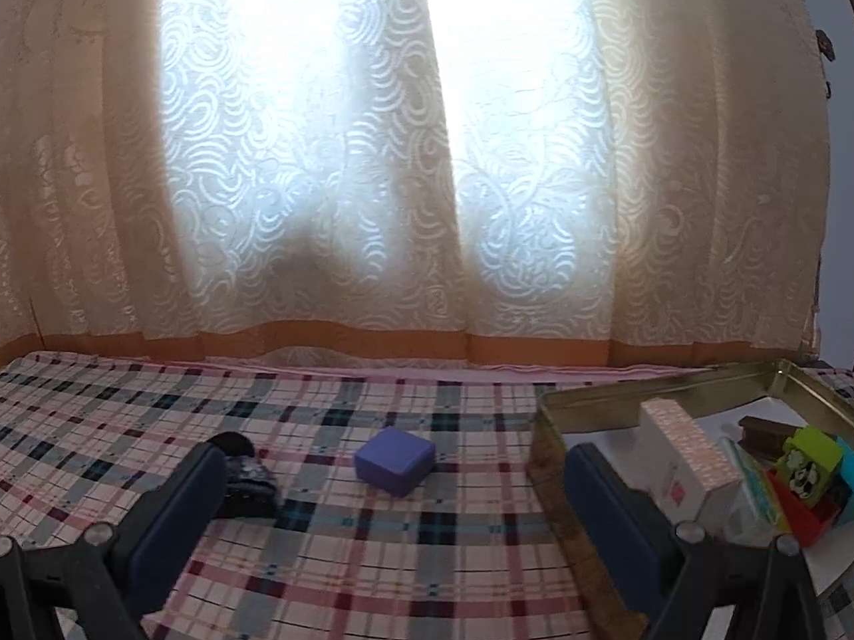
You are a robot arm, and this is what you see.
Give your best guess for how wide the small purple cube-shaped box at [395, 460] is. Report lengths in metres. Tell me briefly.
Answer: 0.046 m wide.
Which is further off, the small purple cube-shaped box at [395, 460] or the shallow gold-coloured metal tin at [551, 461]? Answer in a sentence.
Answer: My answer is the small purple cube-shaped box.
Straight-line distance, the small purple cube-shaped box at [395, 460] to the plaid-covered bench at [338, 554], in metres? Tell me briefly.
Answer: Roughly 0.068 m.
